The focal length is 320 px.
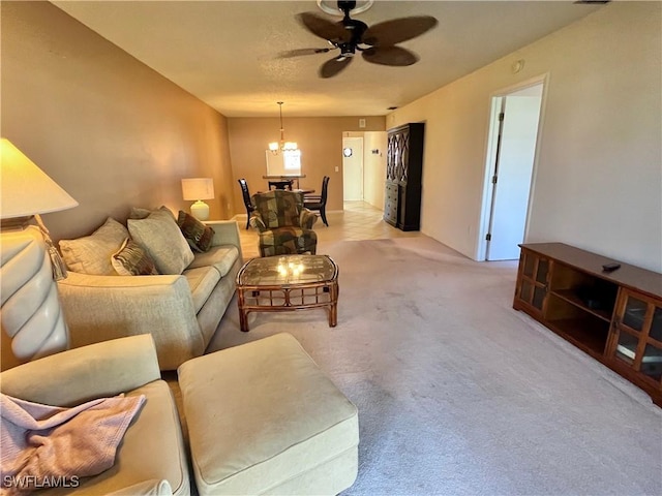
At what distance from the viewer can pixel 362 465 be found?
56.6 inches

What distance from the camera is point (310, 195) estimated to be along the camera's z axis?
7613 millimetres

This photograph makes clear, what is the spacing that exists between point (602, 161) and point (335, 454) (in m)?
2.75

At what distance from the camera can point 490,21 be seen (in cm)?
250

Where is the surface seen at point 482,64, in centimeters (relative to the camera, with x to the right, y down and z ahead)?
(173, -210, 368)

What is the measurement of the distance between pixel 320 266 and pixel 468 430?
1.66 m

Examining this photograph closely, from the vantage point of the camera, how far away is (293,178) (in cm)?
732

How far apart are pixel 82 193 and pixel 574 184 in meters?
3.90

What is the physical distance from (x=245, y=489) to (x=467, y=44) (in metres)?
3.67

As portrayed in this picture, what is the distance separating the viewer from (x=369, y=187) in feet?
33.6

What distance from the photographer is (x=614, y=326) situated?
198 cm

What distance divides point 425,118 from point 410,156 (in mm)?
671

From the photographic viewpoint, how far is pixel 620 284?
191 centimetres

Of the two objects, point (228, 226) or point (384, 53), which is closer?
point (384, 53)

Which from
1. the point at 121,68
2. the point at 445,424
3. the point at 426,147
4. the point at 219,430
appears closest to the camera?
the point at 219,430

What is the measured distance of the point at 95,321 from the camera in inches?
71.8

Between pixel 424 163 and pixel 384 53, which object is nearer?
pixel 384 53

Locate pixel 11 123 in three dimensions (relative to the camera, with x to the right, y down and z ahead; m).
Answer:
(-1.83, -0.71, 1.84)

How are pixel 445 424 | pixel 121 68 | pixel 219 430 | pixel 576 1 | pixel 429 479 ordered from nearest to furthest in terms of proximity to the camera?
pixel 219 430, pixel 429 479, pixel 445 424, pixel 576 1, pixel 121 68

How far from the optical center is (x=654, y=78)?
80.7 inches

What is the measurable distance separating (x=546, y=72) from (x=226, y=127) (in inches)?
251

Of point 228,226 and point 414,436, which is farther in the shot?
point 228,226

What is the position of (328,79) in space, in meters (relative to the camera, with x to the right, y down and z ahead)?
(-0.03, -2.17, 4.12)
